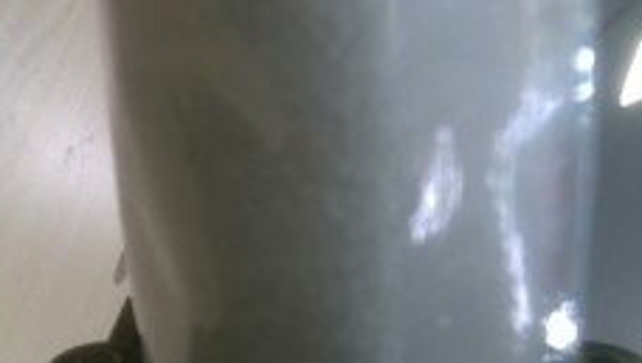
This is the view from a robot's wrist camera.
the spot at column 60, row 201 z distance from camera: 0.34 metres.
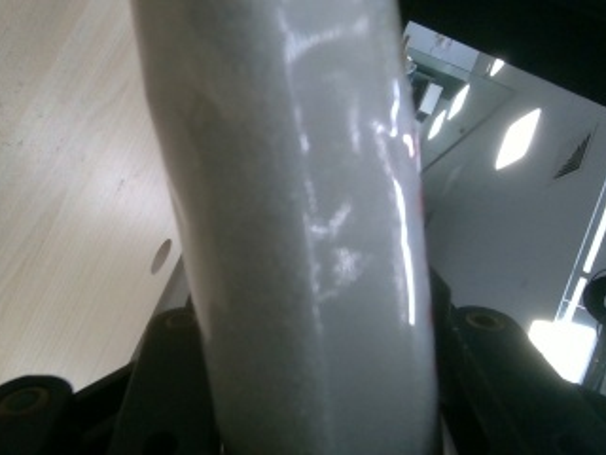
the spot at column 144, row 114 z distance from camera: 0.33 metres.
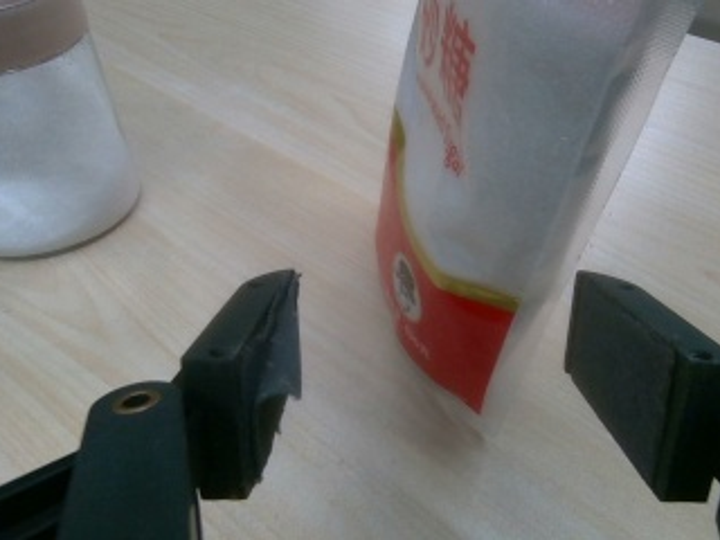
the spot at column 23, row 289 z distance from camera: 0.20 metres.
